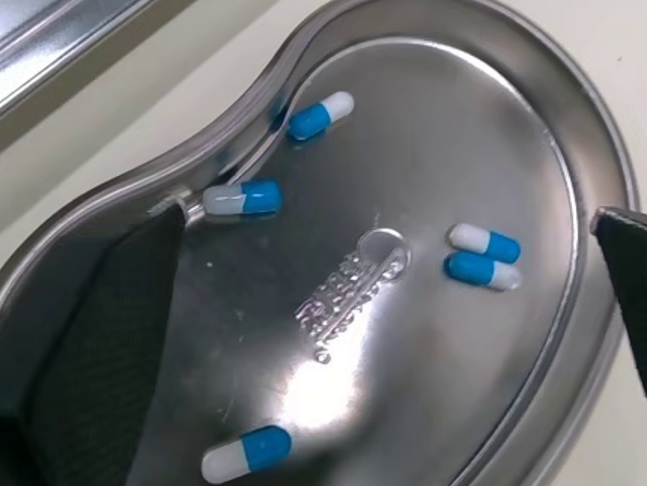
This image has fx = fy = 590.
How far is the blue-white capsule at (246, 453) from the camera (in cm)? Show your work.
Real span: about 2.2 cm
Edges: (201, 468), (290, 439)
Span in the image = sqrt((290 - 201)^2 + (468 - 439)^2) = 94 px
Distance = focal length * real span / span in the image = 590 * 2.2 / 94 = 13.8 cm
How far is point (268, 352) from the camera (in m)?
0.15
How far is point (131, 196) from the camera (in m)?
0.14
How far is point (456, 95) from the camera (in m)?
0.18
